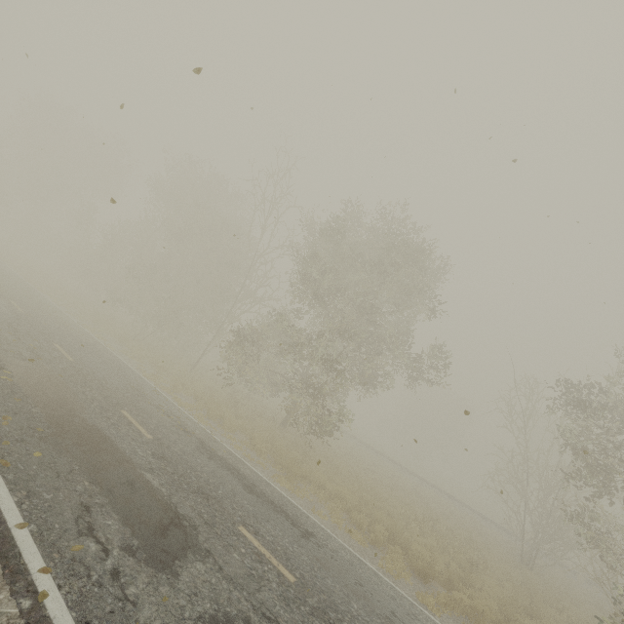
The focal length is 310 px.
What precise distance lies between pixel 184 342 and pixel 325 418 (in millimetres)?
14344

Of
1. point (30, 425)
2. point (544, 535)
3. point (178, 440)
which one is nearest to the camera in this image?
point (30, 425)

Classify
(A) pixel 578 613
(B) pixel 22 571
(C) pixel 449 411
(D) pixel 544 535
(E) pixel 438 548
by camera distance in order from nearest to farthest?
(B) pixel 22 571 → (E) pixel 438 548 → (A) pixel 578 613 → (D) pixel 544 535 → (C) pixel 449 411

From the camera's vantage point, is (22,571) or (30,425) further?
(30,425)

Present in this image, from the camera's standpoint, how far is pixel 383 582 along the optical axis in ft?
25.9

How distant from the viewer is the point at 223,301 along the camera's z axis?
84.7 feet

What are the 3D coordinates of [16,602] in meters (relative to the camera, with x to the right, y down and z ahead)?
(-3.20, 3.14, 3.38)

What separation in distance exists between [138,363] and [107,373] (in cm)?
591

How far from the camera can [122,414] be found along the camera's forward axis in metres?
8.79

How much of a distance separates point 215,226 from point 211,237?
998 mm

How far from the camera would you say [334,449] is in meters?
23.0

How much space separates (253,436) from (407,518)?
27.1 feet

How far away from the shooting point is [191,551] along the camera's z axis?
17.0ft

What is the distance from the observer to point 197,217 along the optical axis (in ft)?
86.4

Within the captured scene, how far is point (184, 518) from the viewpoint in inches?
233

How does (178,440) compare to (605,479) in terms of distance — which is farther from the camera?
(605,479)

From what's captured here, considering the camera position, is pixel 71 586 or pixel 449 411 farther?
pixel 449 411

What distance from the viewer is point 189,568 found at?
4828 mm

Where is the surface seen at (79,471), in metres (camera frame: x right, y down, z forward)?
(-4.21, 2.89, 5.65)

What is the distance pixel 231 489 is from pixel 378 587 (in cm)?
422

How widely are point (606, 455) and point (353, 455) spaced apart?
1607 cm

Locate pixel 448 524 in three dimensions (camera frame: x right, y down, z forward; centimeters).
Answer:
(796, 1240, 1825)
